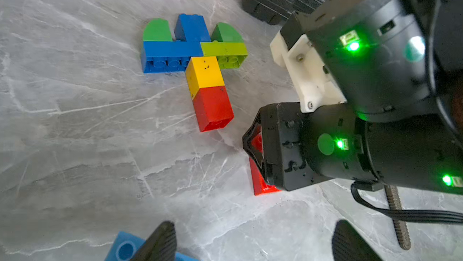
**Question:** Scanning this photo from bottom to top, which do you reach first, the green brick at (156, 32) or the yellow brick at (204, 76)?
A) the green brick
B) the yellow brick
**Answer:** B) the yellow brick

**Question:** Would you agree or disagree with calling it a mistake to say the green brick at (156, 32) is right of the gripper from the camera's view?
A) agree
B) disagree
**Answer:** A) agree

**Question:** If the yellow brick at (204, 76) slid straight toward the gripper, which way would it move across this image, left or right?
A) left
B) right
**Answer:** B) right

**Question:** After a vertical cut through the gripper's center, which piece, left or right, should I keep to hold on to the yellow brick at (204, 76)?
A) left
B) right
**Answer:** A) left

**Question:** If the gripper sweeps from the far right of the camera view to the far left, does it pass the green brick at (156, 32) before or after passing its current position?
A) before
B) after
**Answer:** B) after

